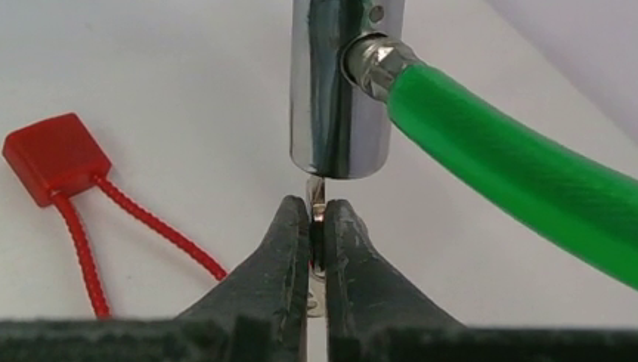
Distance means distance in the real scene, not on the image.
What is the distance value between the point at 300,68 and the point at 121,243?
179 mm

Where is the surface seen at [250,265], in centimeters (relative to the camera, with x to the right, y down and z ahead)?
(-1.1, 1.3, 10.2)

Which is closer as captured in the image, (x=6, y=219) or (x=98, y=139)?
(x=6, y=219)

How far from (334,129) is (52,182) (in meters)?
0.18

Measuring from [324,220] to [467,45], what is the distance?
45.3cm

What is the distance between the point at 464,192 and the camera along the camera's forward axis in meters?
0.41

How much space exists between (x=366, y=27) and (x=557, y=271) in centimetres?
33.1

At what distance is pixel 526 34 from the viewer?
61.7cm

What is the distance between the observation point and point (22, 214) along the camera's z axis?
26.1 cm

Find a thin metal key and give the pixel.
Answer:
(318, 203)

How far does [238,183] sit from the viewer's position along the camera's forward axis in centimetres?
32.6

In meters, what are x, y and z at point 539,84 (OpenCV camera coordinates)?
(0.196, -0.085, 0.558)

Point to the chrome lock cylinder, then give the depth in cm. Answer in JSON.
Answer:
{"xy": [346, 83], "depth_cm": 11.9}

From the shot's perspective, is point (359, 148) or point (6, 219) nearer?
point (359, 148)

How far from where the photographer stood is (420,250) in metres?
0.36

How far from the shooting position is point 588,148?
0.53 m

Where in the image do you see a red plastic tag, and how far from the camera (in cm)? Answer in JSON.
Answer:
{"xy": [56, 155], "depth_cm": 26.5}

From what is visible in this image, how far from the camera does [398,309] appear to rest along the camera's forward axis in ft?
0.27

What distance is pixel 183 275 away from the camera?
279 mm

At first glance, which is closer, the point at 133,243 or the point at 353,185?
the point at 133,243
